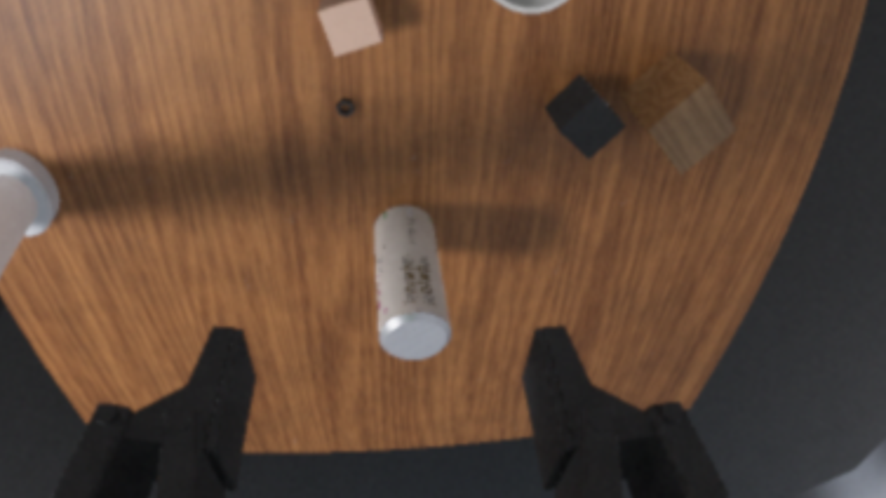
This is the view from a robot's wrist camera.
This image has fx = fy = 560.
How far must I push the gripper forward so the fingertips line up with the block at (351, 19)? 28.2 cm
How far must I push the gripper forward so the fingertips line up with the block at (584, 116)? 28.6 cm
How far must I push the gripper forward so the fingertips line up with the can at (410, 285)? 22.0 cm
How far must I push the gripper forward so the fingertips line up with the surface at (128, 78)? 30.9 cm
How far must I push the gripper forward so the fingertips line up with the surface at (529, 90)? 32.5 cm
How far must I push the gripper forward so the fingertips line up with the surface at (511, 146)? 32.5 cm
